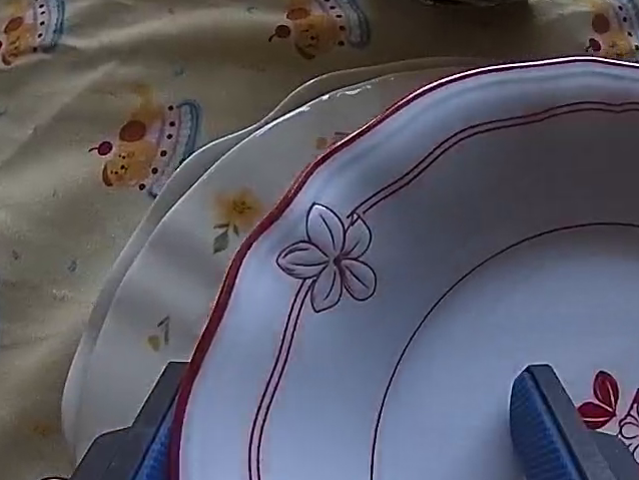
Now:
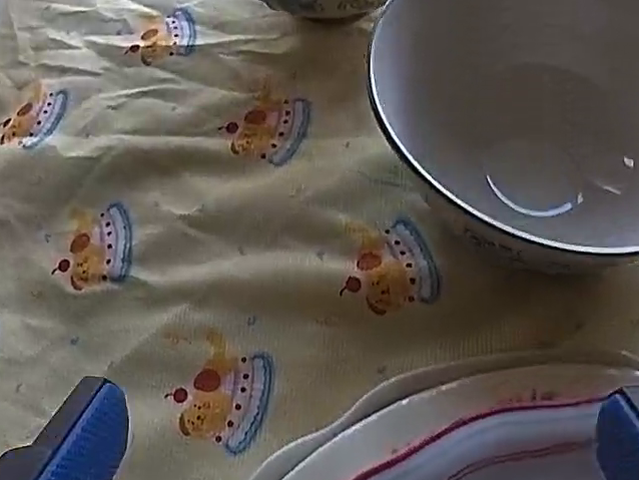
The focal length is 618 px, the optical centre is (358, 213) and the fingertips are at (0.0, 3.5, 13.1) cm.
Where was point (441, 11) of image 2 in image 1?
out of view
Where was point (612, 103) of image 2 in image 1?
out of view
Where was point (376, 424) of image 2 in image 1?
[311, 112]
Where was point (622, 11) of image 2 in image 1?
out of view
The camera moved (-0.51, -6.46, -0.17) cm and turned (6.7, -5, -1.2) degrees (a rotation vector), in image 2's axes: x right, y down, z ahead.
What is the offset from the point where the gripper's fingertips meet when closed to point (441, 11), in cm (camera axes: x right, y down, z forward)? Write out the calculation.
Same point in image 1: out of view, so can't triangulate
Depth ≈ 20.5 cm
Right of the camera ≈ 2.9 cm
Down from the camera ≈ -7.0 cm
Offset = (right, down, depth) − fingertips = (2.9, -7.0, 20.5) − (0.0, 3.5, 13.1) = (2.9, -10.5, 7.4) cm
Would closing now pinch that exact spot? no
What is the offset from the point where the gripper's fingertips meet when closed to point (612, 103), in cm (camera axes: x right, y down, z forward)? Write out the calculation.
Same point in image 1: out of view, so can't triangulate
Depth ≈ 21.3 cm
Right of the camera ≈ 9.4 cm
Down from the camera ≈ -4.1 cm
Offset = (right, down, depth) − fingertips = (9.4, -4.1, 21.3) − (0.0, 3.5, 13.1) = (9.4, -7.6, 8.2) cm
Would closing now pinch that exact spot? no
